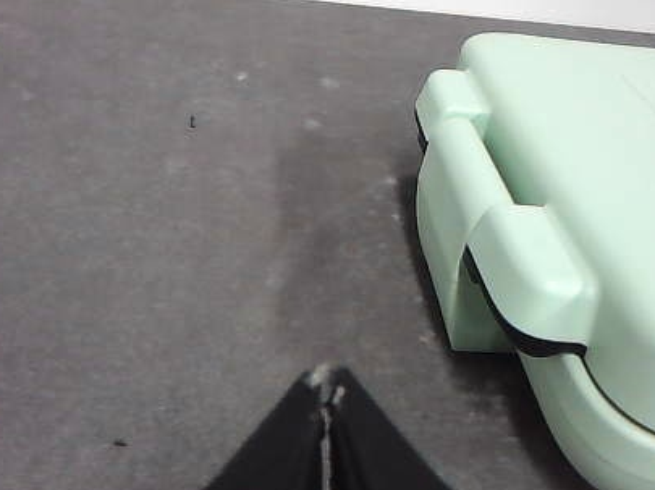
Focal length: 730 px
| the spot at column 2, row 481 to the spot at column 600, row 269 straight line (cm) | 19.6 |
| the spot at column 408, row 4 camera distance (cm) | 70.0 |
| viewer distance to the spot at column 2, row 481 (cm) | 23.3 |
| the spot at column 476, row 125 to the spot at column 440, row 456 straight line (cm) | 14.2 |
